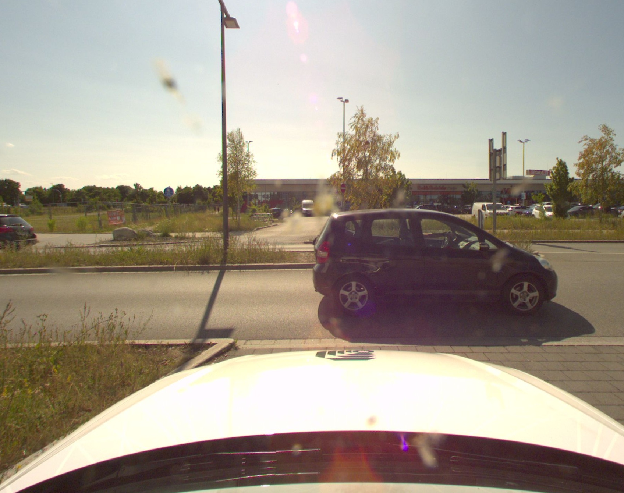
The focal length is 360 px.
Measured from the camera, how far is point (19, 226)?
11.3 meters

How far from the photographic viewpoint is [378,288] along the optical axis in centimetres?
517

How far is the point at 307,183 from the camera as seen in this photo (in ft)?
209

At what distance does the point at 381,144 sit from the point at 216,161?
1119cm

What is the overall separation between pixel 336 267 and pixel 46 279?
693 cm

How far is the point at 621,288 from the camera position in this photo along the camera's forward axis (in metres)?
6.26

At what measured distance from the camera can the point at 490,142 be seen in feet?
54.1

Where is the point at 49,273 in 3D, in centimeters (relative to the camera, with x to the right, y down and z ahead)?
(-613, 60, 904)

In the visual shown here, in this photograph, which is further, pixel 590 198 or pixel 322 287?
pixel 590 198

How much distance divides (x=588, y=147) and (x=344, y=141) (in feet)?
52.6

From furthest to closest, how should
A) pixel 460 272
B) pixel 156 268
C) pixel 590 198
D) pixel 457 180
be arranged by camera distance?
pixel 457 180
pixel 590 198
pixel 156 268
pixel 460 272

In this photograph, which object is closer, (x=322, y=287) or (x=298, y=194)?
(x=322, y=287)

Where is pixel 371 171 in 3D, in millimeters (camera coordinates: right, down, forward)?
(3806, -4637, 21972)

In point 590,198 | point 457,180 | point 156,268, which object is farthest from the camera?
point 457,180

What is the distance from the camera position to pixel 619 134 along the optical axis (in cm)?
1999

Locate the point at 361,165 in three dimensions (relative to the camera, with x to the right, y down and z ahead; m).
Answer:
(3.26, -5.17, 22.49)

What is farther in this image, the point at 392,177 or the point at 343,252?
the point at 392,177

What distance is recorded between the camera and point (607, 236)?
1491cm

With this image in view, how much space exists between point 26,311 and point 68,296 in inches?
31.5

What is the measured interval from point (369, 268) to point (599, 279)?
17.7 ft

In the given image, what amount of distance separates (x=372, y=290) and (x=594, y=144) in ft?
81.7

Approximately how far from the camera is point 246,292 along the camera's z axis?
268 inches

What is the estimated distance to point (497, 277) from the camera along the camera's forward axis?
5246 mm
